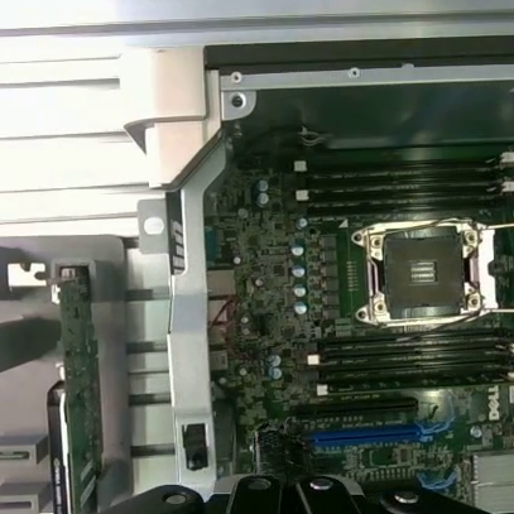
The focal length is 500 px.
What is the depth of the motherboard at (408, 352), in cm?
36.8
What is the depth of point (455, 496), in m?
0.368
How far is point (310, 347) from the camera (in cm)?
34.8
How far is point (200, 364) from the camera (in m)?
0.209
